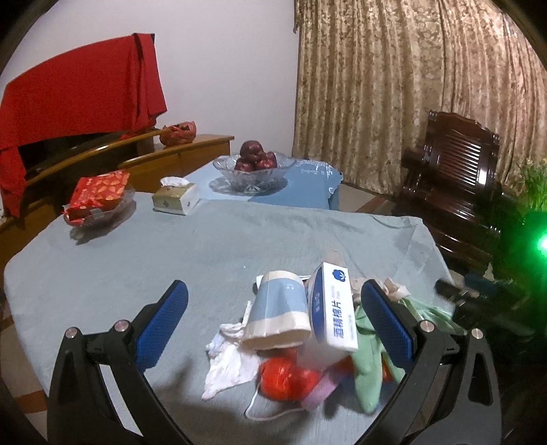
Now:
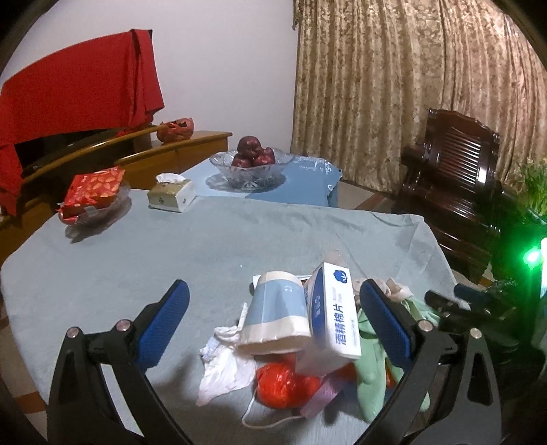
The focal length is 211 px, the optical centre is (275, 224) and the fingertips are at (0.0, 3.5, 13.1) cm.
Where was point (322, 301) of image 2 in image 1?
[321, 298]
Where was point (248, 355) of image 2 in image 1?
[252, 350]
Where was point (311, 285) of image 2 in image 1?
[311, 284]
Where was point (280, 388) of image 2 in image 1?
[282, 381]
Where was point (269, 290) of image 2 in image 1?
[272, 288]
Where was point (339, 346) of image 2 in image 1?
[337, 339]
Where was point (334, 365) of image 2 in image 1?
[332, 358]
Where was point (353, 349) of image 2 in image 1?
[350, 342]
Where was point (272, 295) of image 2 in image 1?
[275, 294]
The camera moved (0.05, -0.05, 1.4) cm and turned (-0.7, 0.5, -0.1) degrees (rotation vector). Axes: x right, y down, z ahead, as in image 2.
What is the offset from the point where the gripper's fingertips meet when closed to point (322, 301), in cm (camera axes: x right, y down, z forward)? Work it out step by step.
In image 1: (321, 298)
Lens distortion: small
With the camera's turn undone = (321, 298) rotated by (0.7, -0.5, 0.1) degrees = (319, 295)
Shift in y = 295 - 301 = -6 px, too small to triangulate
Depth ≈ 17.1 cm
Right of the camera ≈ 4.1 cm
Down from the camera ≈ 6.7 cm
From the fingertips = (right, down, depth) - fingertips = (4.1, 6.7, 17.1) - (0.0, 3.5, 13.1) = (4.1, 3.2, 4.0) cm
Between the fingers? no
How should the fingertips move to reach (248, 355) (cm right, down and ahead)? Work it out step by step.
In image 1: (252, 350)
Lens distortion: too large to triangulate
Depth ≈ 19.3 cm
Right of the camera ≈ -2.9 cm
Down from the camera ≈ 13.9 cm
From the fingertips = (right, down, depth) - fingertips = (-2.9, 13.9, 19.3) - (0.0, 3.5, 13.1) = (-2.9, 10.4, 6.2) cm
Between the fingers? no
